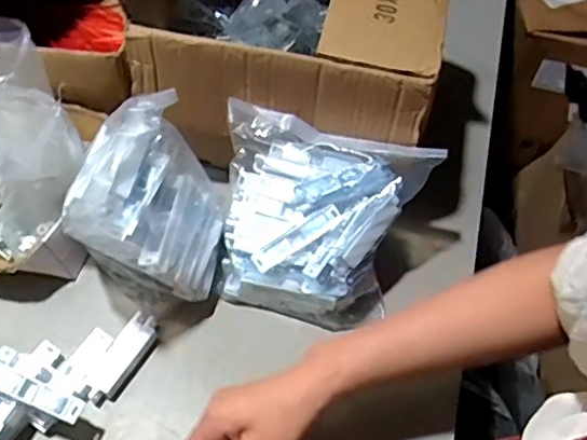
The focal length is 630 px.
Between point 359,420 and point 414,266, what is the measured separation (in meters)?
0.17

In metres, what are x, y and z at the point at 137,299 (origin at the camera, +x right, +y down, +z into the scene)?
(-0.157, 0.080, 0.629)

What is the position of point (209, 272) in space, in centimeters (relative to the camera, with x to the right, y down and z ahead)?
(-8.2, 5.1, 61.4)

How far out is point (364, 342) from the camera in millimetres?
496

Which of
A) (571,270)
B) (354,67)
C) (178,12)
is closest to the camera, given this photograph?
(571,270)

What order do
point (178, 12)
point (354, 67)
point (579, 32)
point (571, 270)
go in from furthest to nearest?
1. point (579, 32)
2. point (178, 12)
3. point (354, 67)
4. point (571, 270)

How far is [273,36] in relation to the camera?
697 mm

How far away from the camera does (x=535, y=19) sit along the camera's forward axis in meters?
1.04

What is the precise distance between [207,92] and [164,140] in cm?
8.3

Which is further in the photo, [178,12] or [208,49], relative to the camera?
[178,12]

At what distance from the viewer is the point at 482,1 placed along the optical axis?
3.178 feet

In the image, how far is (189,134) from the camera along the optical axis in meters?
0.66

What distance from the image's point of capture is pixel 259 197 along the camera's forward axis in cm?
62.7

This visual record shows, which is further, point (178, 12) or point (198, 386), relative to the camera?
point (178, 12)

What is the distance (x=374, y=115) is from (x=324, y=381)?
254 mm

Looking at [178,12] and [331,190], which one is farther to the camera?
[178,12]

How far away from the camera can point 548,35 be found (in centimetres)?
105.0

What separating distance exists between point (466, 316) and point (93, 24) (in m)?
0.60

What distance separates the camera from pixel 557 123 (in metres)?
1.13

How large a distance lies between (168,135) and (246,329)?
205mm

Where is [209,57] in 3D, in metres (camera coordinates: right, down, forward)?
(-0.077, -0.149, 0.575)

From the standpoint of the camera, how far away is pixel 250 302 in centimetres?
63.6

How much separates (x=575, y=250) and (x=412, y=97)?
19.8 cm
